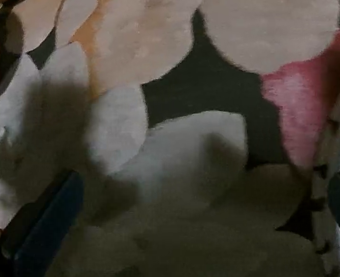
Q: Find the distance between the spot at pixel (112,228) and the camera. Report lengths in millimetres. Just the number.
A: 225
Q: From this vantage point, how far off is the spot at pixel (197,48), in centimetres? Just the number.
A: 21
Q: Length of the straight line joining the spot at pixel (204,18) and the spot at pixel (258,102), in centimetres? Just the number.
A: 8
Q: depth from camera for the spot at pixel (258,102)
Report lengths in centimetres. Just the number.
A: 19
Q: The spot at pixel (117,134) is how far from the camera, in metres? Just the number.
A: 0.23
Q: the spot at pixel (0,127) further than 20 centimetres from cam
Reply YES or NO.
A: YES.
